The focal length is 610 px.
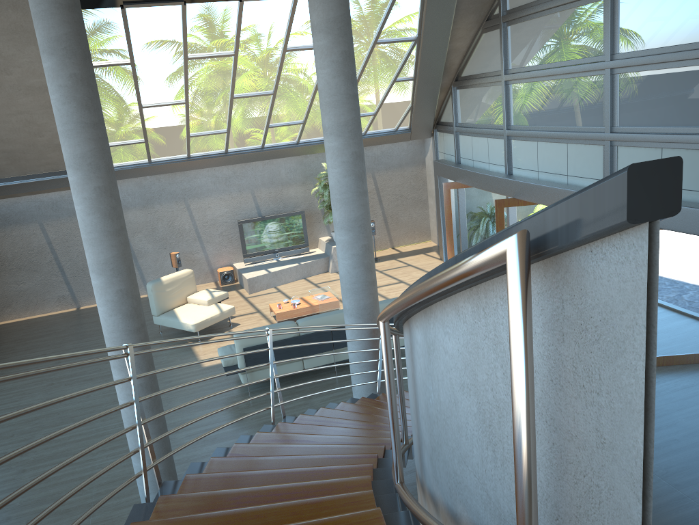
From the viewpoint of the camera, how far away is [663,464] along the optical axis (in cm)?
597

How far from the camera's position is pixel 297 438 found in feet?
13.3

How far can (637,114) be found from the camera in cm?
732

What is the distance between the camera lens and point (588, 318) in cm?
107

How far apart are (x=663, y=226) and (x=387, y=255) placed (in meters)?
8.47

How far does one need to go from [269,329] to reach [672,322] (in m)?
5.72

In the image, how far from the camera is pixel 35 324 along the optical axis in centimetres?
1255

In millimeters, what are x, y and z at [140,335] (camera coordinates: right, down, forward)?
(-1920, 669, 5575)

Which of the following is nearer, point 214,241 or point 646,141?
point 646,141

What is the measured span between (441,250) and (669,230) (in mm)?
7172

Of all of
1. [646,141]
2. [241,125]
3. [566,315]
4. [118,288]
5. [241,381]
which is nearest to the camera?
[566,315]

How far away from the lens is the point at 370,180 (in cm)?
1498

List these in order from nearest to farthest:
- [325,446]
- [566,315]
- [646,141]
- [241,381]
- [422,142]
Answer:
[566,315], [325,446], [646,141], [241,381], [422,142]

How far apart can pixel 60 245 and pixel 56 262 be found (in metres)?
0.40

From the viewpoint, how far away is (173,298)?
11.1 metres

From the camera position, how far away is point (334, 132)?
18.9ft

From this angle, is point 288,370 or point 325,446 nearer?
point 325,446

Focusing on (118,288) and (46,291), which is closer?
(118,288)

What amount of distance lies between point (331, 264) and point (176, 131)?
457 centimetres

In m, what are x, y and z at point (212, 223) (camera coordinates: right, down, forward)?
(-3.15, -0.90, 13.95)

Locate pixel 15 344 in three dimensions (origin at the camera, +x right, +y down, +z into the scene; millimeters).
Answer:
(-6317, 1555, 11444)

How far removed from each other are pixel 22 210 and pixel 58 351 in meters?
3.60

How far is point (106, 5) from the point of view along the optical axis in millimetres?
7653
